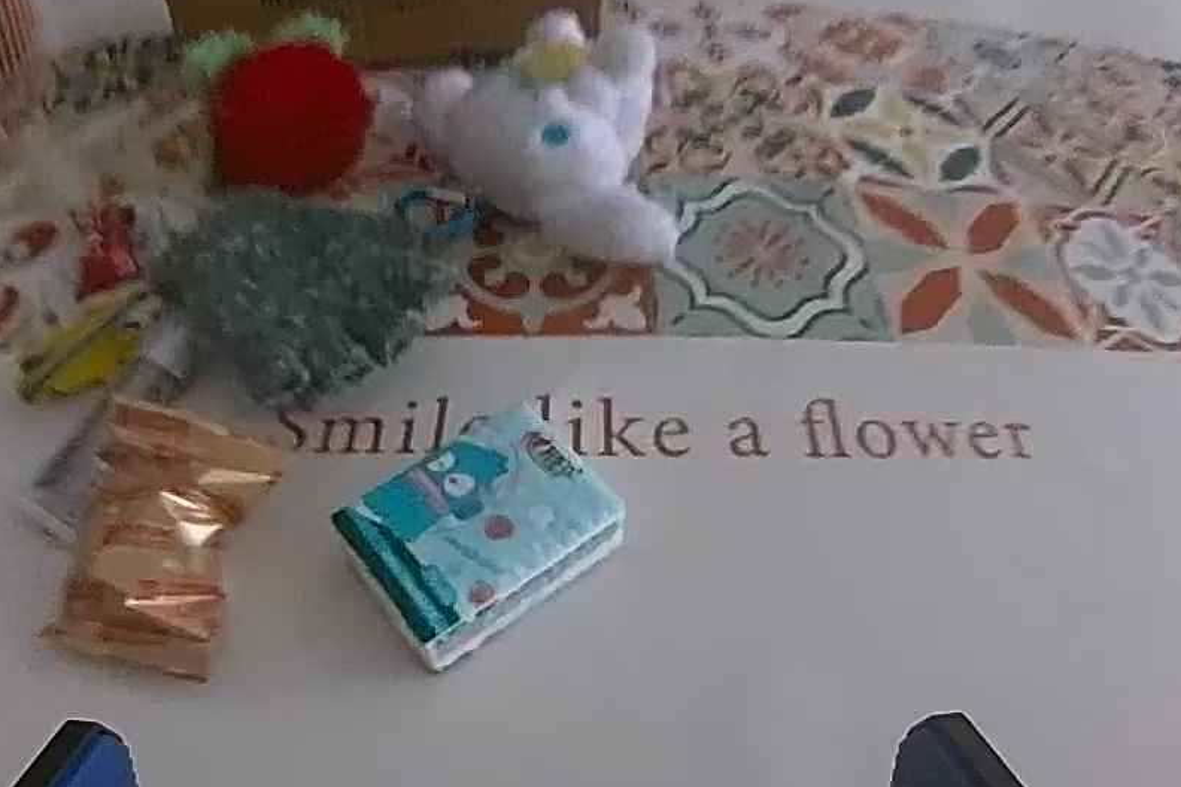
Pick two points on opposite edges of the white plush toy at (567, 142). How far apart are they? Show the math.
Actual size ≈ 8.4 cm
Endpoints: (444, 158), (642, 133)
Size in the image = √((642 - 444)² + (158 - 133)²) = 200 px
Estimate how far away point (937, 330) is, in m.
0.33
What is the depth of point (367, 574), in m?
0.27
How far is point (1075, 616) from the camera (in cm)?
25.6
